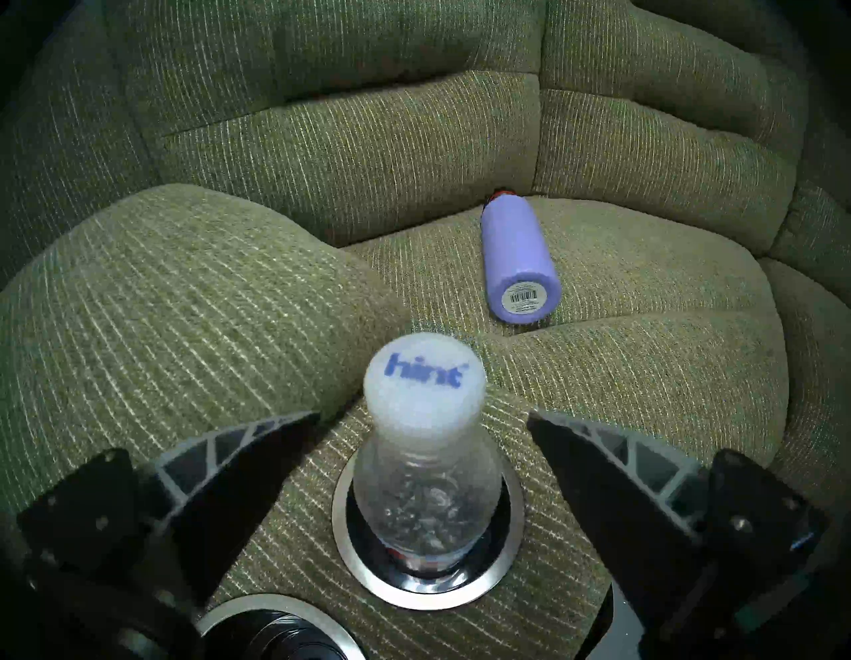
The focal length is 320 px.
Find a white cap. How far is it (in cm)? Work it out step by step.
Position in the image: (424, 381)
Endpoints: (369, 410), (483, 369)
Apparent span = sqrt((483 - 369)^2 + (410 - 369)^2) = 121 px
Physical span: about 3.4 cm
Depth = focal length * physical span / apparent span = 320 * 3.4 / 121 = 9.0 cm
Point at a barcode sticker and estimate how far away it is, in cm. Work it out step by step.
Position in the image: (524, 296)
Endpoints: (502, 298), (546, 298)
Apparent span = 546 - 502 = 44 px
Physical span: about 4.5 cm
Depth = focal length * physical span / apparent span = 320 * 4.5 / 44 = 32.7 cm
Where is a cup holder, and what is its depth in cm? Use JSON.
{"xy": [471, 578], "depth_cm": 15.0}
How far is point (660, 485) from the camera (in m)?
0.062
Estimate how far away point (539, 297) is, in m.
0.321
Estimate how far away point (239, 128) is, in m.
0.345
